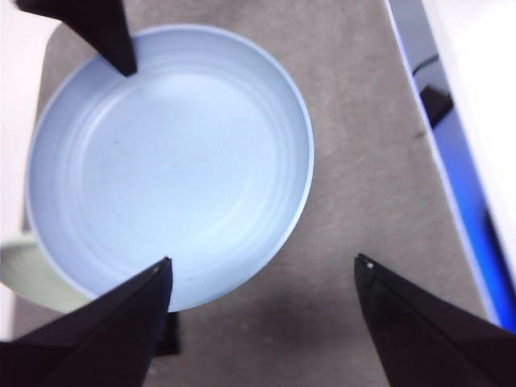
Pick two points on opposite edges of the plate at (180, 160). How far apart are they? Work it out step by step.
True size ≈ 18.3 cm
Edges: (32, 140), (308, 189)
Size in the image = sqrt((308 - 32)^2 + (189 - 140)^2) = 280 px
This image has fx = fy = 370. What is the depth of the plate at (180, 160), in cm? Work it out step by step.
Distance from the camera = focal length * true size / size in the image = 370 * 18.3 / 280 = 24.2 cm
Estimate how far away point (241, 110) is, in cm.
26.0
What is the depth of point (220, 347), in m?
0.422
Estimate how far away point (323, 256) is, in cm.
38.0
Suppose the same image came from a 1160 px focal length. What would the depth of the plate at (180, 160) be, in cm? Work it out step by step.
Distance from the camera = focal length * true size / size in the image = 1160 * 18.3 / 280 = 75.8 cm
